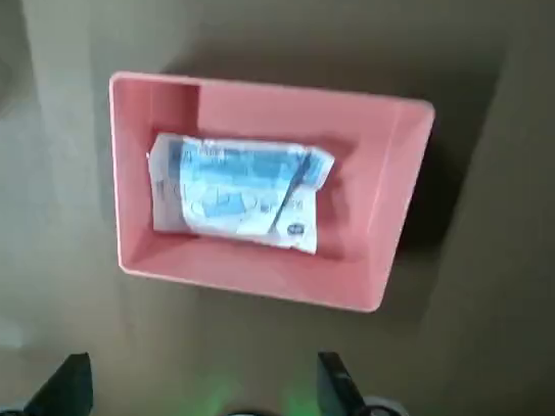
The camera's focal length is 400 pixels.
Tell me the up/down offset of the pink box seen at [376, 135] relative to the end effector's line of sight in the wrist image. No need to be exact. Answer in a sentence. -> In the end effector's frame, the pink box's up/down displacement from the approach line is 0.12 metres up.
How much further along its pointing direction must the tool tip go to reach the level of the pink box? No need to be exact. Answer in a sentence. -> For the fingertips to be even with the pink box, the arm must advance 0.34 metres.
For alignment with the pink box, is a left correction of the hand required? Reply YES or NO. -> NO
